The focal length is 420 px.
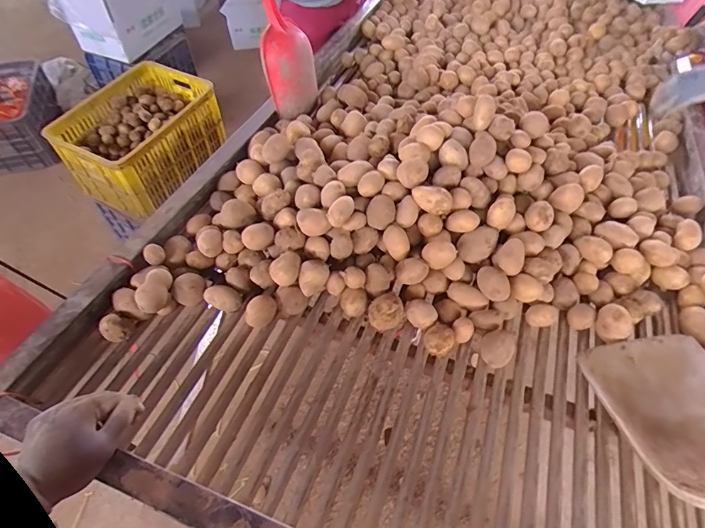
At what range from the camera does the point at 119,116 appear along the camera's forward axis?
148.8cm

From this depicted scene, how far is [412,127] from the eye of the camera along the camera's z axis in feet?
2.743

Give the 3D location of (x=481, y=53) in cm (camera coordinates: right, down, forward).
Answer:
(37.8, -61.8, 123.1)

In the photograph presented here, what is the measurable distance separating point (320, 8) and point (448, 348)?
104.6 cm

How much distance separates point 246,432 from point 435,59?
1.031 m

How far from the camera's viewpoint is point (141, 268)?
0.667 meters

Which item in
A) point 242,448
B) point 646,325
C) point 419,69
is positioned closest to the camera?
point 242,448

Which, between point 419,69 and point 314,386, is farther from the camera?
point 419,69

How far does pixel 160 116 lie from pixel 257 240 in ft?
3.398

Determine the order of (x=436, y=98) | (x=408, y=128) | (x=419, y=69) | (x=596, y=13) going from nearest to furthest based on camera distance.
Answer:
(x=408, y=128)
(x=436, y=98)
(x=419, y=69)
(x=596, y=13)

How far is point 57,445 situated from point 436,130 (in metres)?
0.724

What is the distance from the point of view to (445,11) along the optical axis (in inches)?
55.63

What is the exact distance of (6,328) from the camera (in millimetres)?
1134

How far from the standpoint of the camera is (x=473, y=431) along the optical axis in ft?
1.971

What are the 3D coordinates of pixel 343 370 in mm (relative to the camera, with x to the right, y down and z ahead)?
(-14, 164, 649)

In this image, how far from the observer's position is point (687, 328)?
0.691 metres

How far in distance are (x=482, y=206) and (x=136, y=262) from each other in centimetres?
59.0

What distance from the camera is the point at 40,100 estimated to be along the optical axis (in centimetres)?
215.8

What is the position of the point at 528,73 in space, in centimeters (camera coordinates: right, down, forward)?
(49.2, -53.4, 117.5)

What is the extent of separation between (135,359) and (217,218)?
27.1cm

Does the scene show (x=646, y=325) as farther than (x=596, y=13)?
No

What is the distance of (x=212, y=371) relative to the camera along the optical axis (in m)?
0.642

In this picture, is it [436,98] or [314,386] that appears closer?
[314,386]
